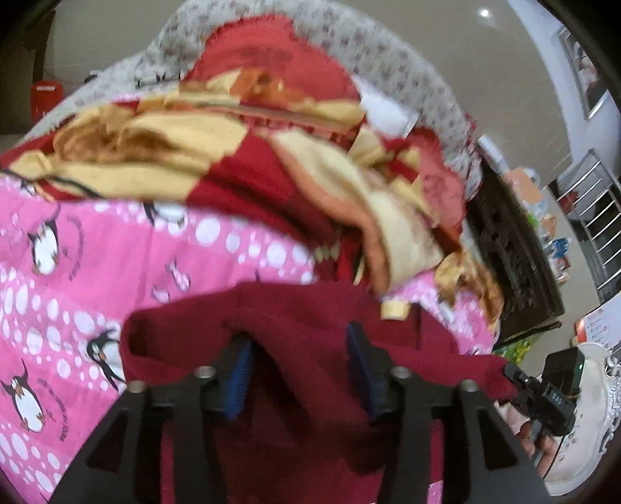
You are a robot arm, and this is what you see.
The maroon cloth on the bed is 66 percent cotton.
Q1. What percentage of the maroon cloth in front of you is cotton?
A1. The maroon cloth is 66 percent cotton.

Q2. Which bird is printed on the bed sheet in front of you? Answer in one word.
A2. Penguin

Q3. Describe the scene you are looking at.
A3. A bed is covered with a bright pink sheet, with a maroon cloth lying in front of the black gripper and a heaped red-and-yellow patterned blanket behind it. To the right are a dark carved wooden piece, a white ornate piece of furniture and a hand holding a black device. The floor beyond the bed is a plain greyish tone.

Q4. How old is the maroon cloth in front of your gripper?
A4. Can't tell from the photo.

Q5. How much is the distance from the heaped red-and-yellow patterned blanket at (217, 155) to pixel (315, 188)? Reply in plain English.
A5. distance from the heaped red-and-yellow patterned blanket at (217, 155) to pixel (315, 188) is roughly 9.9 centimeters

